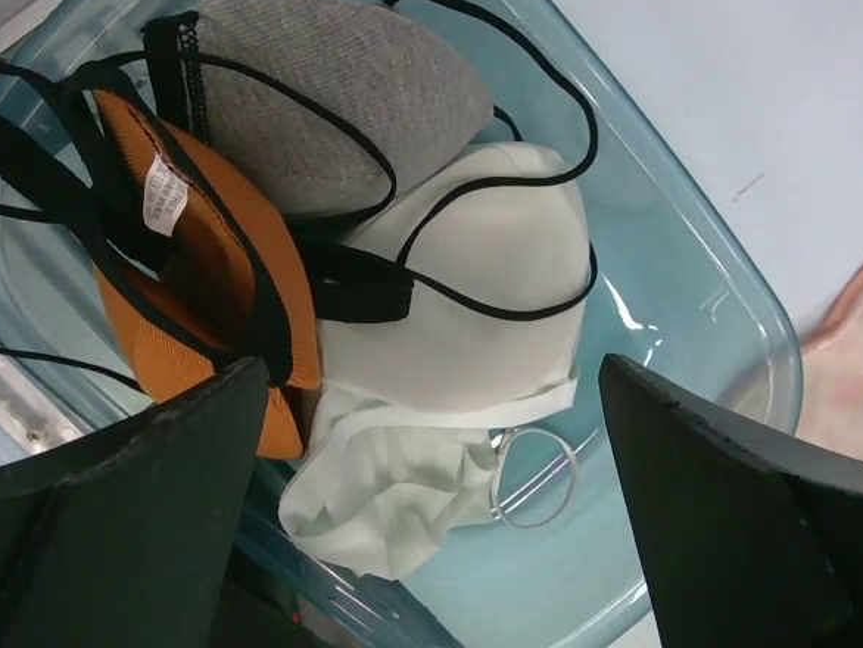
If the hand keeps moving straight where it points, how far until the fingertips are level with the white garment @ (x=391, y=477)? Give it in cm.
about 3.6 centimetres

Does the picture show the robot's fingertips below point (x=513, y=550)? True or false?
false

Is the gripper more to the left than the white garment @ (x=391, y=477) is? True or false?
false

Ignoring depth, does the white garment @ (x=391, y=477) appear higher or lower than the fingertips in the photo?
lower

